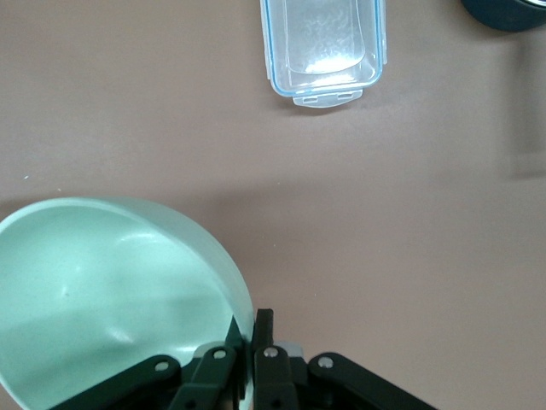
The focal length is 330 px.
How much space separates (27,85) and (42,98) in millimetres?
28

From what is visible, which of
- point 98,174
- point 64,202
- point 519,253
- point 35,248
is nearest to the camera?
point 64,202

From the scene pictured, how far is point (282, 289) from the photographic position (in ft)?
1.677

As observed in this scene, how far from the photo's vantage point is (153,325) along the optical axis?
188 mm

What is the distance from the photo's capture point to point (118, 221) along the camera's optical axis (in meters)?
0.166

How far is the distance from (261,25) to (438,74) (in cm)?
24.6

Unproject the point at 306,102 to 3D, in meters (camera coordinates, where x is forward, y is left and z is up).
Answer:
(0.410, -0.039, 0.128)

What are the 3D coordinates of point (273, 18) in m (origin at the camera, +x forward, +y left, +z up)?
(0.402, 0.002, 0.230)

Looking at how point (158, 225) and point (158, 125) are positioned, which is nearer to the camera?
point (158, 225)

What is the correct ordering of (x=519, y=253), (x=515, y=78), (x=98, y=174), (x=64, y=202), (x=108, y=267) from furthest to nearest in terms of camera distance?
(x=98, y=174) > (x=519, y=253) > (x=515, y=78) > (x=108, y=267) > (x=64, y=202)

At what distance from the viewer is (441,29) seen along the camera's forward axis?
0.421 meters

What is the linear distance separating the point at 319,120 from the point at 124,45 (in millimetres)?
300

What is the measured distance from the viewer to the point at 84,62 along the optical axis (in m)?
0.481

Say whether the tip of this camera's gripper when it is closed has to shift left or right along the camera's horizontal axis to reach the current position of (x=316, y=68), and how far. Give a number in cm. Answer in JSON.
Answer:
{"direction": "right", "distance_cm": 6.1}

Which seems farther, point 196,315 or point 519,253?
point 519,253

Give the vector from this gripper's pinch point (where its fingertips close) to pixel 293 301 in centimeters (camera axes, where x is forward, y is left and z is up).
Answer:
(34.8, -4.0, -8.7)

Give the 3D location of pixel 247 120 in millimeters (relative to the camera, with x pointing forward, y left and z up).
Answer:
(470, 39, 123)

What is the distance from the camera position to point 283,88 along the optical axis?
403 millimetres

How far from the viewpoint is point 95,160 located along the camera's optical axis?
50.8cm

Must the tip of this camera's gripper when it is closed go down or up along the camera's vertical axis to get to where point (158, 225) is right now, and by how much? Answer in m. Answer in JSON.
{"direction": "up", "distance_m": 0.052}

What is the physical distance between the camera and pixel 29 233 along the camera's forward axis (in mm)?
142

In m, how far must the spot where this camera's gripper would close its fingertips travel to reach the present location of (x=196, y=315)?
0.041

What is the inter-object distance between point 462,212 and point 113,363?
0.457 meters

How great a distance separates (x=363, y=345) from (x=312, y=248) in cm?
17.6

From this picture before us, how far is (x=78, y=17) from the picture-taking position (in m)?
0.470

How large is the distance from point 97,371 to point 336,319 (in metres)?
0.398

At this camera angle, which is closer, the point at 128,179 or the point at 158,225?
the point at 158,225
